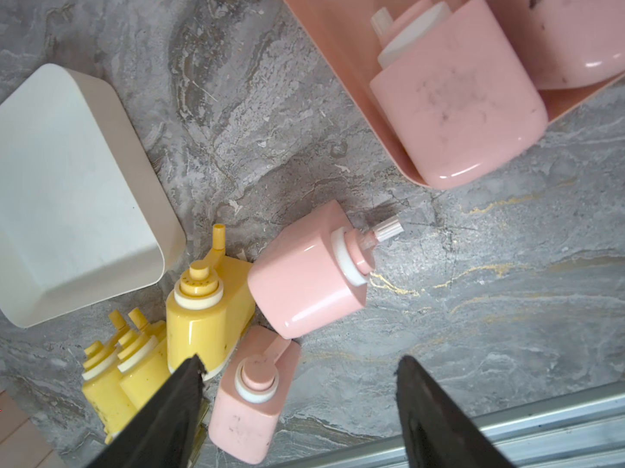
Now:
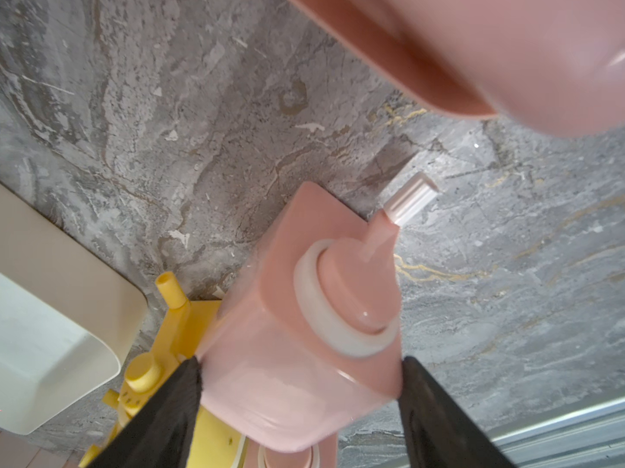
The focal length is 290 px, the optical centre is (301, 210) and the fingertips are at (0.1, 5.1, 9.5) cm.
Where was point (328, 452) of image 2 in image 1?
[283, 385]
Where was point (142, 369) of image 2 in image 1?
[202, 265]
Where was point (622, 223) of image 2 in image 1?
[494, 282]
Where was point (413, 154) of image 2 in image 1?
[393, 203]
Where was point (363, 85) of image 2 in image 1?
[377, 157]
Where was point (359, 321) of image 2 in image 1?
[359, 265]
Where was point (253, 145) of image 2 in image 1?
[307, 166]
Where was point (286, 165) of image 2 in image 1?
[321, 184]
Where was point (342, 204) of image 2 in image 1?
[347, 218]
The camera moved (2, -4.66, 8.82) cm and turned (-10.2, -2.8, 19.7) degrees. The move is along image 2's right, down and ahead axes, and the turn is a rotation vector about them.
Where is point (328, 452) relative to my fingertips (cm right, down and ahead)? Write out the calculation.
Match in image 1: (283, 385)
Lens distortion: small
With the camera's turn undone = (283, 385) rotated by (10.2, 2.8, -19.7) degrees = (345, 316)
Parallax in y = 316 − 452 = -136 px
Pixels from centre = 316 − 210 = 106 px
Depth = (focal length × move down − pixels from centre × move ahead) ÷ parallax = (290 × (-4.66) − 106 × 8.82) ÷ (-136) = (-1351.4 − 934.92) ÷ (-136) = -2286.32 ÷ (-136) = 16.8 cm
Right of the camera ≈ 1.6 cm
Down from the camera ≈ 13.1 cm
Offset = (right, down, depth) − fingertips = (1.6, 13.1, 16.8) − (0.1, 5.1, 9.5) = (1.5, 8.0, 7.3) cm
Between the fingers? no
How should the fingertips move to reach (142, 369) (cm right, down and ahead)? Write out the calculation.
Match in image 1: (202, 265)
Lens distortion: small
With the camera's turn undone = (202, 265) rotated by (10.2, 2.8, -19.7) degrees = (234, 240)
Parallax in y = 240 − 369 = -129 px
Pixels from centre = 240 − 210 = 30 px
Depth = (focal length × move down − pixels from centre × move ahead) ÷ parallax = (290 × (-4.66) − 30 × 8.82) ÷ (-129) = (-1351.4 − 264.6) ÷ (-129) = -1616 ÷ (-129) = 12.5 cm
Right of the camera ≈ -6.8 cm
Down from the camera ≈ 6.3 cm
Offset = (right, down, depth) − fingertips = (-6.8, 6.3, 12.5) − (0.1, 5.1, 9.5) = (-6.9, 1.2, 3.0) cm
Between the fingers? no
